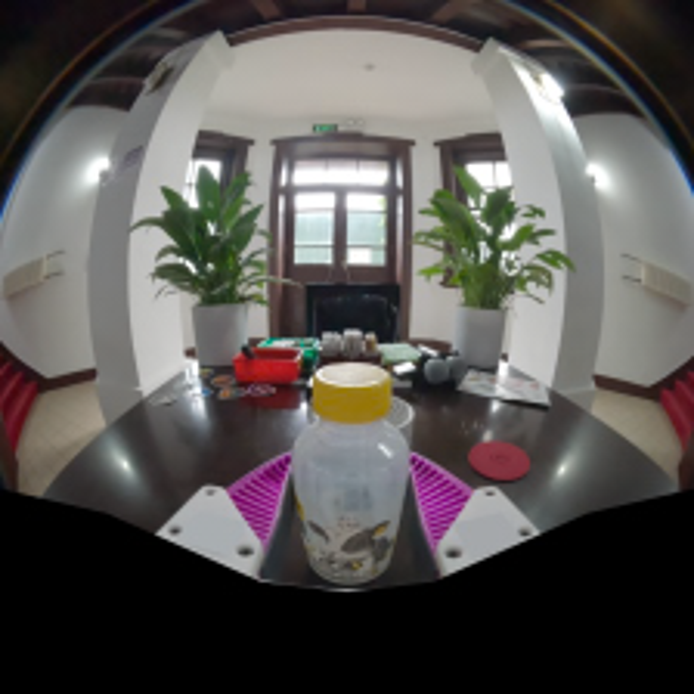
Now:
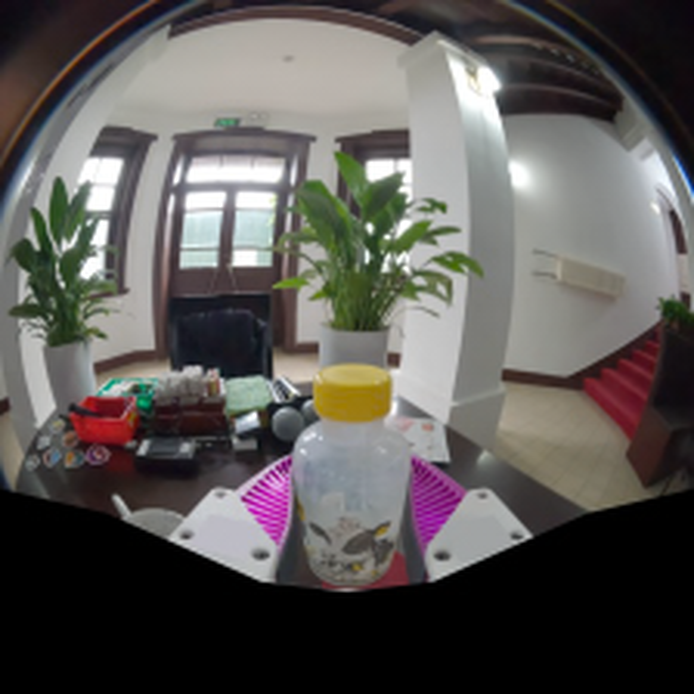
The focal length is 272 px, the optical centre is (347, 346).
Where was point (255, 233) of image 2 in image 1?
[367, 233]
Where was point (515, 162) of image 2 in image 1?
[595, 165]
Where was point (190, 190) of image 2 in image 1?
[298, 192]
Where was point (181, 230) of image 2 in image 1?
[293, 229]
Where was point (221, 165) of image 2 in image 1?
[327, 168]
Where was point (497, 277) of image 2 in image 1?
[587, 278]
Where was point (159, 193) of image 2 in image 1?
[268, 194]
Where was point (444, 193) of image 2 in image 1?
[540, 198]
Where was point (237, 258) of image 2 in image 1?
[351, 256]
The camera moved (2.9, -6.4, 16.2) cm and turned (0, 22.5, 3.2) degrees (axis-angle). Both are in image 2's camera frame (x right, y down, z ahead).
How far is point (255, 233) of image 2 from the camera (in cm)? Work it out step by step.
In image 1: (367, 233)
Lens distortion: too large to triangulate
Estimated depth ≈ 322.3 cm
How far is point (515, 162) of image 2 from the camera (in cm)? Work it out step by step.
In image 1: (595, 165)
Lens distortion: too large to triangulate
Estimated depth ≈ 216.8 cm
